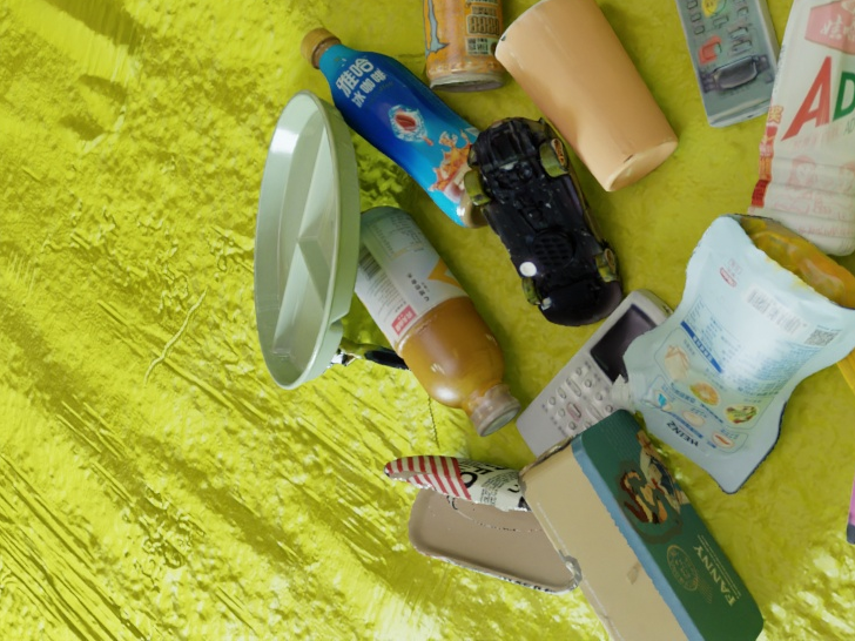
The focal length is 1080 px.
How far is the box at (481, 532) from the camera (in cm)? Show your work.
Endpoints: (385, 464), (578, 585)
Physical span ~ 16.3 cm
Span in pixels = sqrt((578 - 385)**2 + (585 - 464)**2) = 228 px
Depth = focal length * physical span / span in pixels = 1080 * 16.3 / 228 = 77.2 cm
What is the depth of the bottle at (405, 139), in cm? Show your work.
Endpoints: (301, 52), (481, 216)
Physical span ~ 18.4 cm
Span in pixels = sqrt((481 - 301)**2 + (216 - 52)**2) = 244 px
Depth = focal length * physical span / span in pixels = 1080 * 18.4 / 244 = 81.4 cm
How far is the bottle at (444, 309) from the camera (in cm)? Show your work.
Endpoints: (362, 212), (512, 420)
Physical span ~ 19.1 cm
Span in pixels = sqrt((512 - 362)**2 + (420 - 212)**2) = 256 px
Depth = focal length * physical span / span in pixels = 1080 * 19.1 / 256 = 80.6 cm
